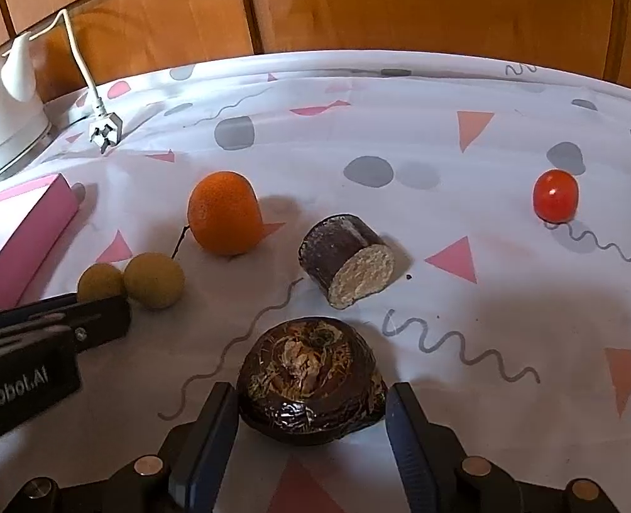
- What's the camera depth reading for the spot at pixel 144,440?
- The spot at pixel 144,440 sits about 4.8 inches away.
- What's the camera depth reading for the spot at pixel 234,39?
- The spot at pixel 234,39 sits about 14.9 inches away.
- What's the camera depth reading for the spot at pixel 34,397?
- The spot at pixel 34,397 sits about 2.7 inches away.
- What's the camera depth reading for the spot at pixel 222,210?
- The spot at pixel 222,210 sits about 6.8 inches away.
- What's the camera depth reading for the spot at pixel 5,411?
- The spot at pixel 5,411 sits about 2.3 inches away.
